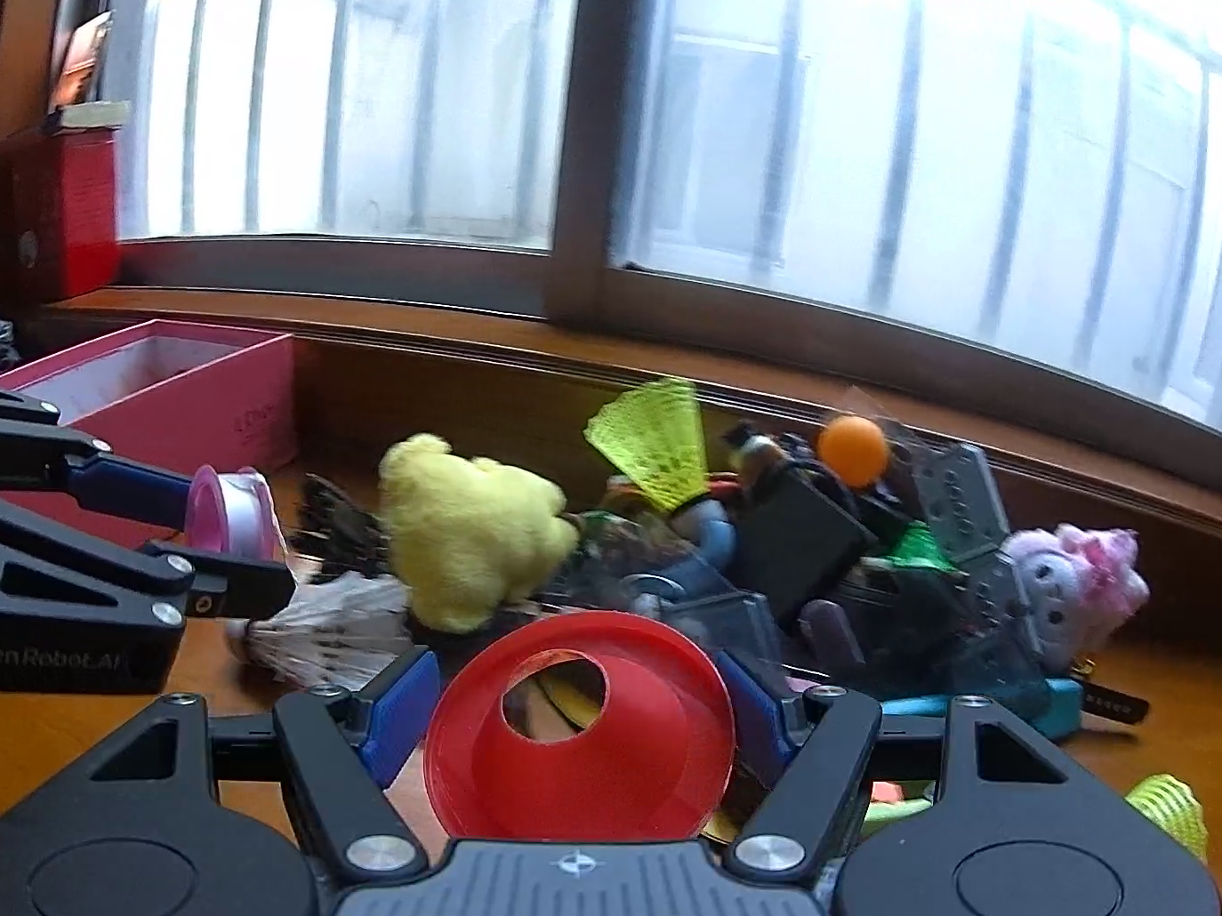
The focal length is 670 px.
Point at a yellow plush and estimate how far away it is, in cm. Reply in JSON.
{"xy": [479, 534], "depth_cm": 29.3}
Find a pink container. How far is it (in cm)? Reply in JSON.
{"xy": [182, 397], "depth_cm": 33.7}
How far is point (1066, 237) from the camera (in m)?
0.47
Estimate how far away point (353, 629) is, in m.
0.25
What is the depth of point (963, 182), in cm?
48.5
